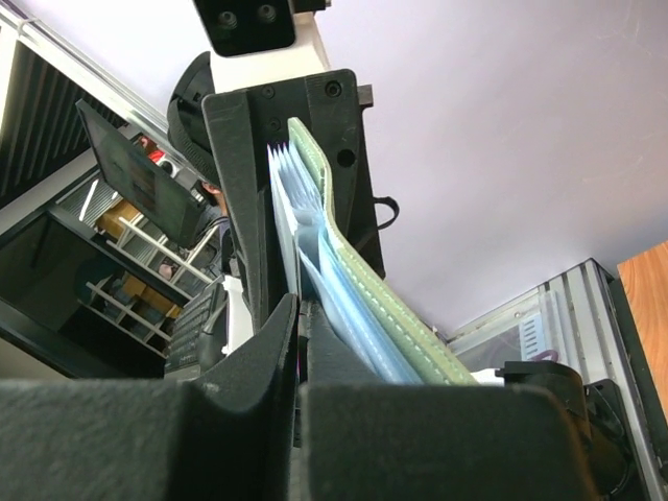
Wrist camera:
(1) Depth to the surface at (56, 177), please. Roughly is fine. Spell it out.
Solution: four hundred fourteen centimetres
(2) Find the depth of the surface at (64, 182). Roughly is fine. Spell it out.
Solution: four hundred fifteen centimetres
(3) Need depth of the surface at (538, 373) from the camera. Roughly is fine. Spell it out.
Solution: forty-two centimetres
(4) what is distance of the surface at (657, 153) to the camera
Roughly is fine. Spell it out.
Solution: fifty-five centimetres
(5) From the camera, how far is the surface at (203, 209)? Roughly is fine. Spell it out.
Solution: fifty-nine centimetres
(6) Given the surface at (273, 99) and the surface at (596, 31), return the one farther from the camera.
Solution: the surface at (596, 31)
